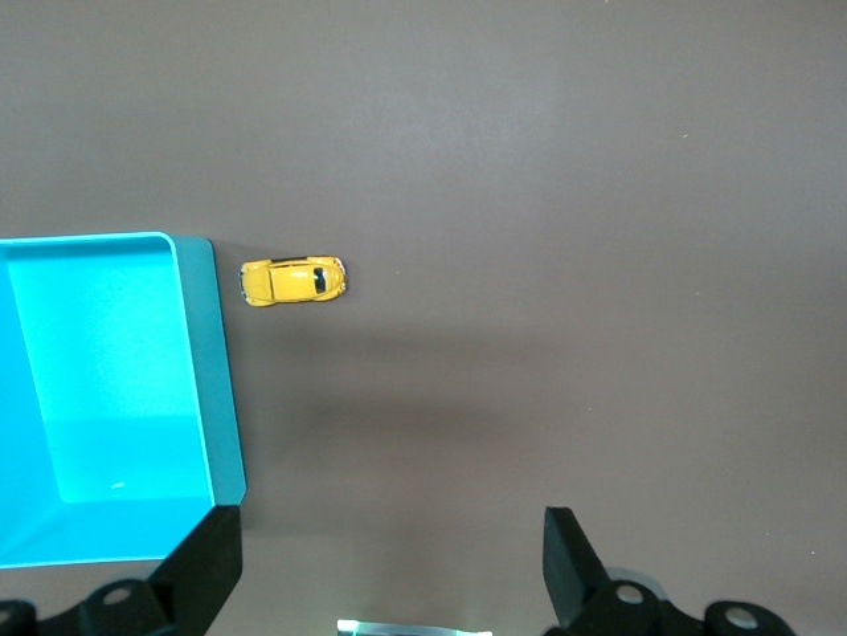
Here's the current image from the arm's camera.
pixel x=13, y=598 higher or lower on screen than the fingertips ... lower
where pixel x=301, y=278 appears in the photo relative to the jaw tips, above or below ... above
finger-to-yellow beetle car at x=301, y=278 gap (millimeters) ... 392
